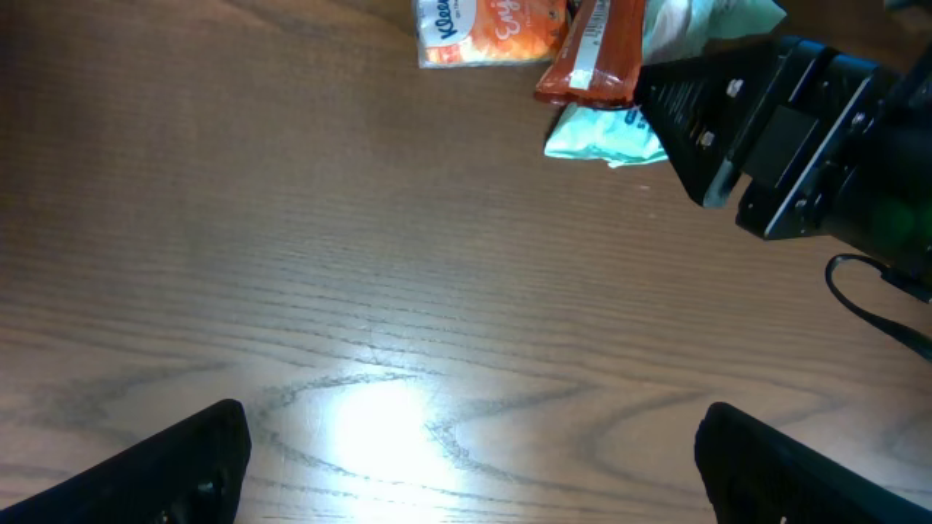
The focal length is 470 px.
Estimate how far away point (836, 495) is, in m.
0.061
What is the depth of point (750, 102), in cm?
17.0
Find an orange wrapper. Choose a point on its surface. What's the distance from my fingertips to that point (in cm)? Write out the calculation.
Where the fingertips would meet: at (465, 430), depth ≈ 9.5 cm
Orange wrapper: at (474, 31), depth ≈ 22.0 cm
Forward = object depth − fingertip depth = 22.0 − 9.5 = 12.5 cm
Right of the fingertips ≈ 0.3 cm
Down from the fingertips ≈ -14.2 cm
Distance = √(forward² + right² + down²) = √(12.5² + 0.3² + (-14.2)²) = 18.9 cm
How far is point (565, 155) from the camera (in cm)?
25.8
